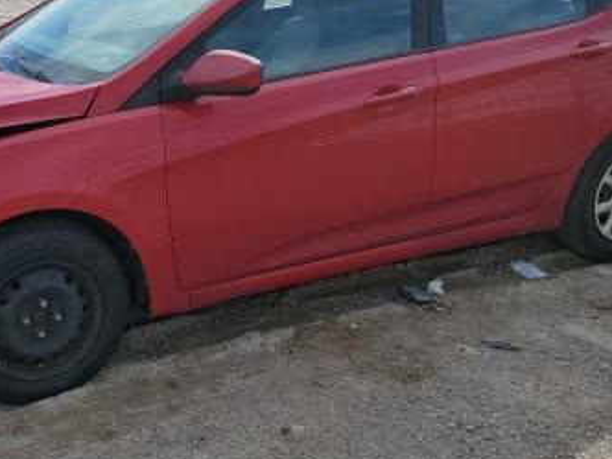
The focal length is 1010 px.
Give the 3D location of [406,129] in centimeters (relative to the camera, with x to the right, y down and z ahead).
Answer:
(42, -42, 427)

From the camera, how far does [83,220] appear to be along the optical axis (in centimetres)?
366

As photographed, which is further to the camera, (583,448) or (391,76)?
(391,76)

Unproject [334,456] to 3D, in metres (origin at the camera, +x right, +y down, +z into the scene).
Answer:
(0.09, 0.77, 3.51)

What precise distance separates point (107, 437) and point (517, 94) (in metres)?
2.34

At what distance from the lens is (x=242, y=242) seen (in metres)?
3.98

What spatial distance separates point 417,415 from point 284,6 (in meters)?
1.69

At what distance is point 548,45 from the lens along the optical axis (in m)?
4.68

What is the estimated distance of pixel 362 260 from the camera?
4342mm

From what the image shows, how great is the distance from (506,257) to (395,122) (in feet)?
4.52

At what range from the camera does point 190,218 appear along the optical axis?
3.82 metres

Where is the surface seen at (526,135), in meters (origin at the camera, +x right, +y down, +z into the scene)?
(0.99, -0.43, 4.64)

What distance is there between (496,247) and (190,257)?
2.11 meters

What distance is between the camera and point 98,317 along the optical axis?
3759 mm

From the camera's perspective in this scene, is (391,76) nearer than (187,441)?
No

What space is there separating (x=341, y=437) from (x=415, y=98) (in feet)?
4.84

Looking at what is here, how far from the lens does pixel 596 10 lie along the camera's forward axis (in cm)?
489

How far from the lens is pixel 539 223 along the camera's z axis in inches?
193

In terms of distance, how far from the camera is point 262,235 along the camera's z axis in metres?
4.02

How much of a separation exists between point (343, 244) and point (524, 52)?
4.08 ft
